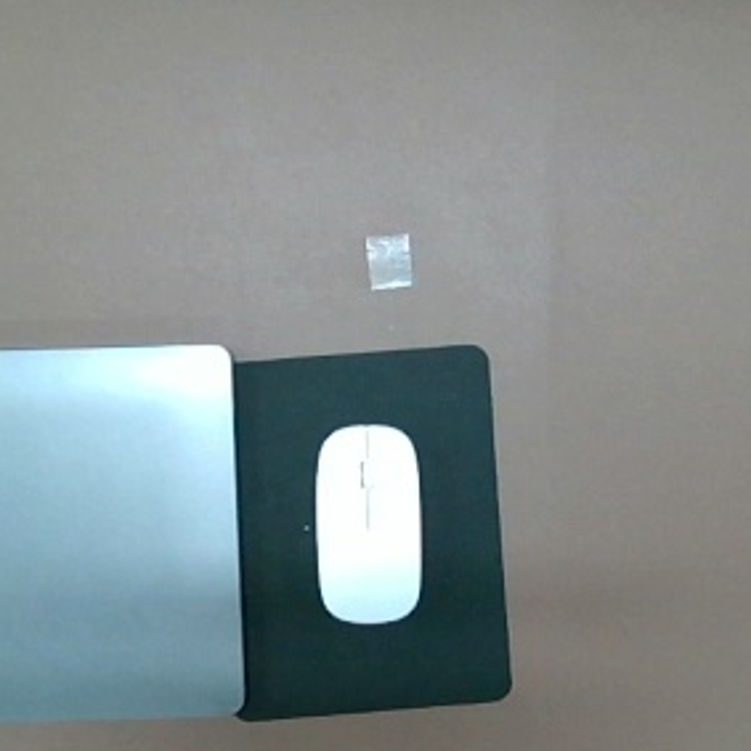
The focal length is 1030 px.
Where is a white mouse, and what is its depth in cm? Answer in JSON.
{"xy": [367, 463], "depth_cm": 58.5}
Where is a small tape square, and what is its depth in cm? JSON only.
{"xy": [386, 250], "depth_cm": 58.4}
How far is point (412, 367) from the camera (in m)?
0.585
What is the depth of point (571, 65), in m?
0.581
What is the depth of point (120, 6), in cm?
57.5
